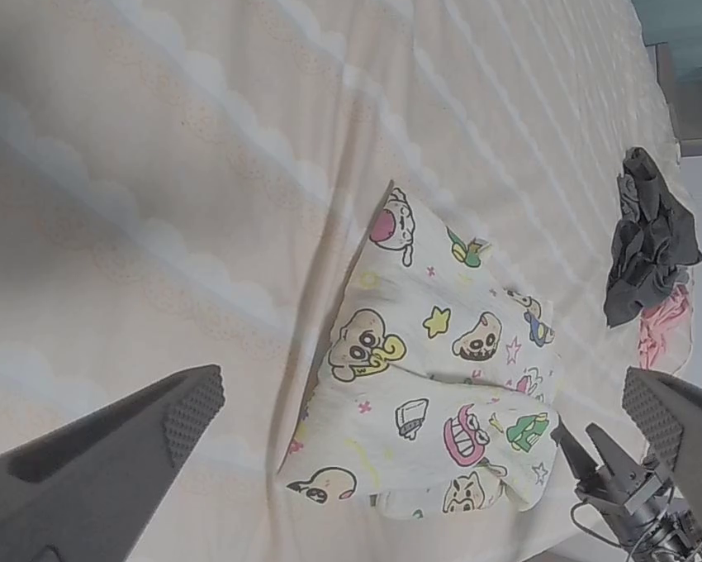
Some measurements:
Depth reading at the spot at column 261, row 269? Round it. 0.23m
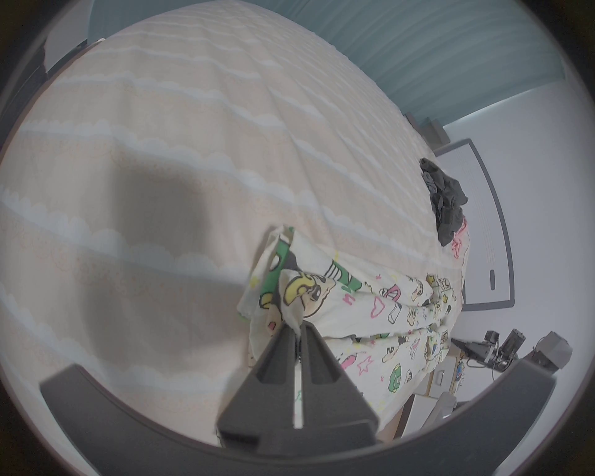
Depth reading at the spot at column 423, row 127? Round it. 1.26m
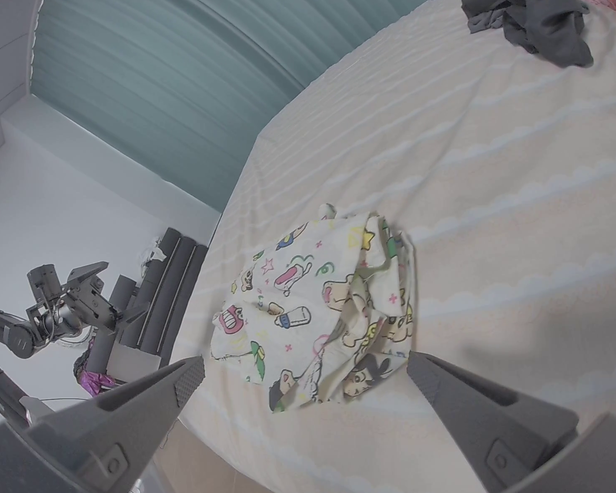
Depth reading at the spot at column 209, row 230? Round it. 2.27m
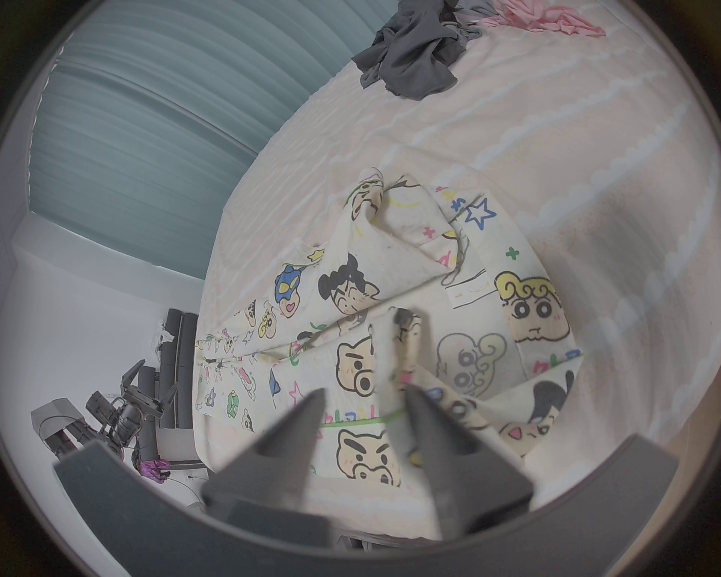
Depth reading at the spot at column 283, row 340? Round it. 0.18m
